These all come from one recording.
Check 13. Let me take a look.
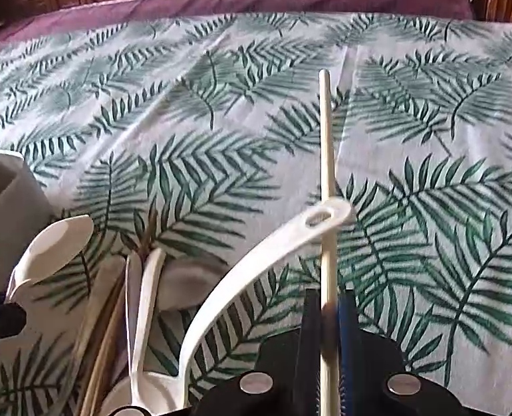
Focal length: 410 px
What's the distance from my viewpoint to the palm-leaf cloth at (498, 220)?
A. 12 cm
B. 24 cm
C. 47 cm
B.
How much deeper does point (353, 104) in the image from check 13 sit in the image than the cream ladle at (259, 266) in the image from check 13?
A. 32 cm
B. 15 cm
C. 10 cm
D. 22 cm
D.
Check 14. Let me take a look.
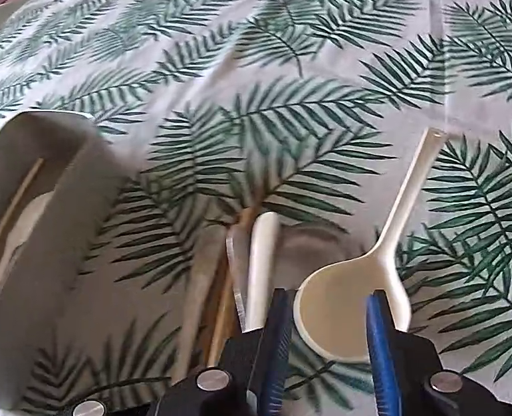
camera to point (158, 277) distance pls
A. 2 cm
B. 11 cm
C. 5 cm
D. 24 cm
D.
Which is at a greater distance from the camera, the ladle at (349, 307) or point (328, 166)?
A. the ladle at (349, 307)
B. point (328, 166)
B.
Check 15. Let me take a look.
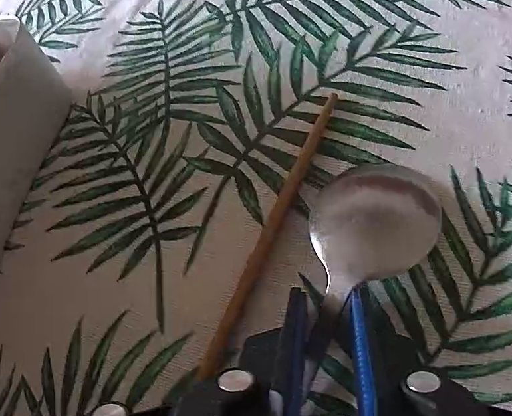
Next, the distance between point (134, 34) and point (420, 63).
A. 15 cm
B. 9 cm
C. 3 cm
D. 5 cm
A.
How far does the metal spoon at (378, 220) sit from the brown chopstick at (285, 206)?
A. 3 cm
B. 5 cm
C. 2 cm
A.
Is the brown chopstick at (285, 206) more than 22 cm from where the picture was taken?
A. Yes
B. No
B.
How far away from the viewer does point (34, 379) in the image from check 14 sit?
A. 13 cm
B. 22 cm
B.
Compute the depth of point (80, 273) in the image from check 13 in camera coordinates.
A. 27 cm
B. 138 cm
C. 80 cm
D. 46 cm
A.
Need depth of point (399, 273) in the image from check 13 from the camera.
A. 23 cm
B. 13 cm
A.
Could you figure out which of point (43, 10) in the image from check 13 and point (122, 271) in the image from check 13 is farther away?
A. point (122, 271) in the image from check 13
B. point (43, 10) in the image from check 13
B.
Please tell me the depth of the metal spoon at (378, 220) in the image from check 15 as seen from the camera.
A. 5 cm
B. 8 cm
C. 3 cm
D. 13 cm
D.
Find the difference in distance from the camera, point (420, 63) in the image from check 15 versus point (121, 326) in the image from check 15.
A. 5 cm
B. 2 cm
B.
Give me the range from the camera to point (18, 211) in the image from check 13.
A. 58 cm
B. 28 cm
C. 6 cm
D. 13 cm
B.
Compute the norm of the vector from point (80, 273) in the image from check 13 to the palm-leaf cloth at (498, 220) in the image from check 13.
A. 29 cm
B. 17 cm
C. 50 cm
A.
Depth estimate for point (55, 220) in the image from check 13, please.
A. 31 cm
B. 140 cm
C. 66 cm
A.
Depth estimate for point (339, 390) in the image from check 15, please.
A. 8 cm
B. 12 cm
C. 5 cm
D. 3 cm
B.
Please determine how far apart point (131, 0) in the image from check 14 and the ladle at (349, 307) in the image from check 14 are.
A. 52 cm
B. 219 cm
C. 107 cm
A.
